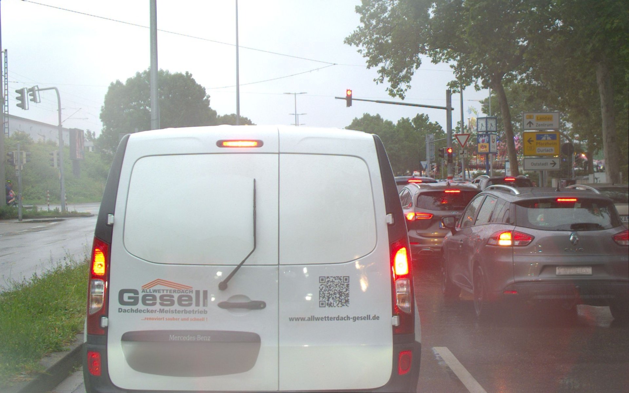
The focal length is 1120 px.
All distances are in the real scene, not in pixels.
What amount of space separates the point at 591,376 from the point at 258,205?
22.4ft

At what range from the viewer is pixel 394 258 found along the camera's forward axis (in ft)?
18.2

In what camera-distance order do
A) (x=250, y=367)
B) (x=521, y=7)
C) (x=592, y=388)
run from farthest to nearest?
(x=521, y=7) → (x=592, y=388) → (x=250, y=367)

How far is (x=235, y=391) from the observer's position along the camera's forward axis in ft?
17.8

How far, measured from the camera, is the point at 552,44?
38.3 metres

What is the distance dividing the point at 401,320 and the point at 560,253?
244 inches

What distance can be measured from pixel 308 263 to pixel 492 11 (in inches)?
1203

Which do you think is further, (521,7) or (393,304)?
(521,7)

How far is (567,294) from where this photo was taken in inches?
442

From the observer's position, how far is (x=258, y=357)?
5.47 m

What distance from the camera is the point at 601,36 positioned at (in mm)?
29396

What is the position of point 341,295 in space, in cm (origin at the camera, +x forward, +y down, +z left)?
(547, 50, -14)

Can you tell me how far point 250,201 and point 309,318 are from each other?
0.64 m

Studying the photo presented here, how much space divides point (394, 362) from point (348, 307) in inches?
13.7

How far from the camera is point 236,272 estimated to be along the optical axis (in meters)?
5.47

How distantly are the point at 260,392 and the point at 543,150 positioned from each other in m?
39.2

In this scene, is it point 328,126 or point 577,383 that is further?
point 577,383

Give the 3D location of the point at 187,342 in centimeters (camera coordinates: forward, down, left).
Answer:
(548, 73, 61)

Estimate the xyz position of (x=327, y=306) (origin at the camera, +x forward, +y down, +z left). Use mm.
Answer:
(5487, 555, -71)

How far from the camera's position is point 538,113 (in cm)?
4348

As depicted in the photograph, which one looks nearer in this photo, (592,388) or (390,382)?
(390,382)

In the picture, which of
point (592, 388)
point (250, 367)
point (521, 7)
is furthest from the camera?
point (521, 7)

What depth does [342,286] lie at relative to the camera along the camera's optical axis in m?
5.50
